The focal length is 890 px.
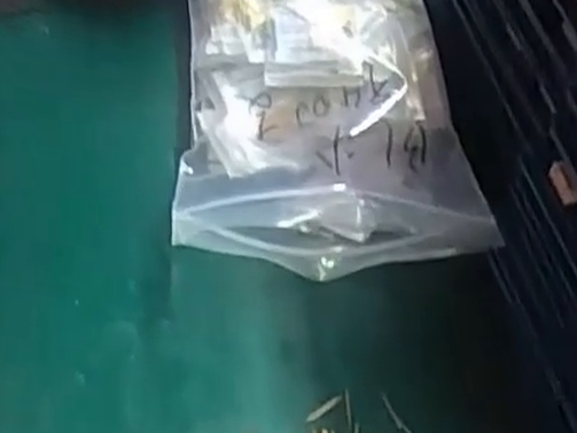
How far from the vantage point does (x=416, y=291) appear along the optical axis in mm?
384

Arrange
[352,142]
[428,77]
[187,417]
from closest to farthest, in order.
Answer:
[187,417]
[352,142]
[428,77]

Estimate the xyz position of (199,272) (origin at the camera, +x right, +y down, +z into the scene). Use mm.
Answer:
(-39, 25, 393)

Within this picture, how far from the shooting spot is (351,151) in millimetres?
390

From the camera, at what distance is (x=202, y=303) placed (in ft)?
1.268

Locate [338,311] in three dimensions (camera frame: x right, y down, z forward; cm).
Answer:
(2.2, 4.1, 38.2)

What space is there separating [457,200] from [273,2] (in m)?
0.149

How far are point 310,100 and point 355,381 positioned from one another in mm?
134

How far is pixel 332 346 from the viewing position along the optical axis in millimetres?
376

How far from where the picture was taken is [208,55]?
18.30 inches

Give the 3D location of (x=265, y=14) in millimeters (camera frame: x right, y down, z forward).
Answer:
(-12, -105, 458)

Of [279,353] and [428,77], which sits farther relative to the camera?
[428,77]

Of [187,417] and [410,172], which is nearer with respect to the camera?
[187,417]

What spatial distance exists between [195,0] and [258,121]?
0.125 m

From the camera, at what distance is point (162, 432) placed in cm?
35.2

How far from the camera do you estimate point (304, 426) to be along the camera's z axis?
0.357 metres

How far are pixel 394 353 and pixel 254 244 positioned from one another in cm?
7.7

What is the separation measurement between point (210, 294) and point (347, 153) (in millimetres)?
86

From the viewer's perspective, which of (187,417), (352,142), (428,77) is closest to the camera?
(187,417)

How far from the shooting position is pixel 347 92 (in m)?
0.421

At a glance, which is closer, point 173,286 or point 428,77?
point 173,286

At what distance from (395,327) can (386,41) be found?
0.511 feet

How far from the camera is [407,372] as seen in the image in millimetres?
371
